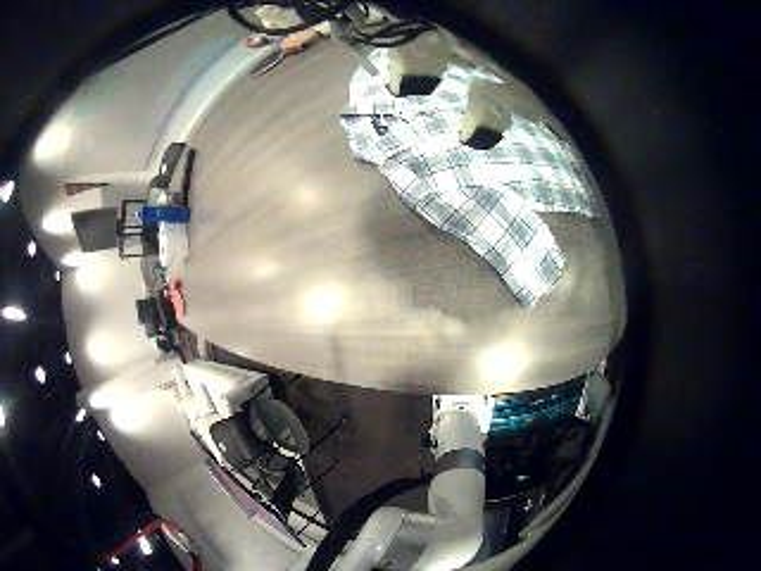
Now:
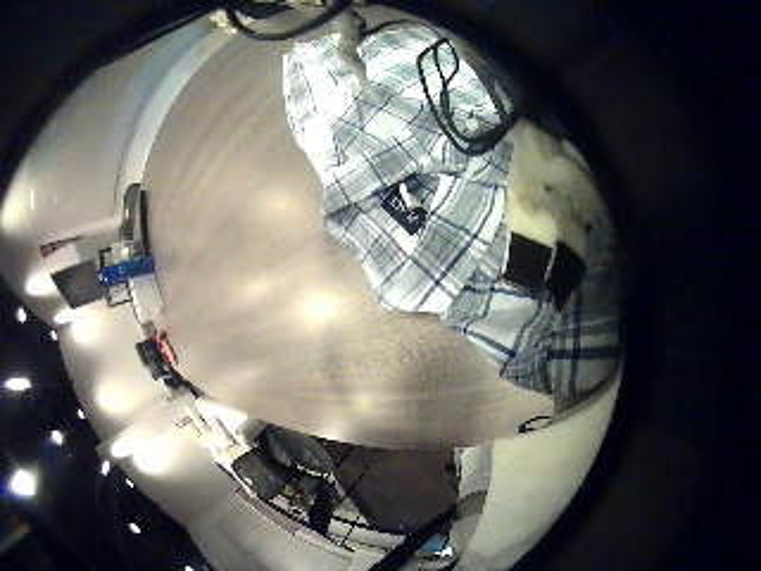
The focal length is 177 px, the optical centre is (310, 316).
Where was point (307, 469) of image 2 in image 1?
[281, 448]
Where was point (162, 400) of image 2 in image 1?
[151, 361]
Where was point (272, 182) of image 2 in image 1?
[329, 165]
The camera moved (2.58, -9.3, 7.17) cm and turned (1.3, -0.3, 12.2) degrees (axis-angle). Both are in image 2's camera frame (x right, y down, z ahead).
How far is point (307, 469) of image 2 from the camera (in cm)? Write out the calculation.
Match in image 1: (281, 448)
Lens distortion: too large to triangulate
Depth by eye ≈ 110.8 cm
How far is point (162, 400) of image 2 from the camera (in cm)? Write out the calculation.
Match in image 1: (151, 361)
Lens distortion: too large to triangulate
Depth by eye ≈ 322.4 cm
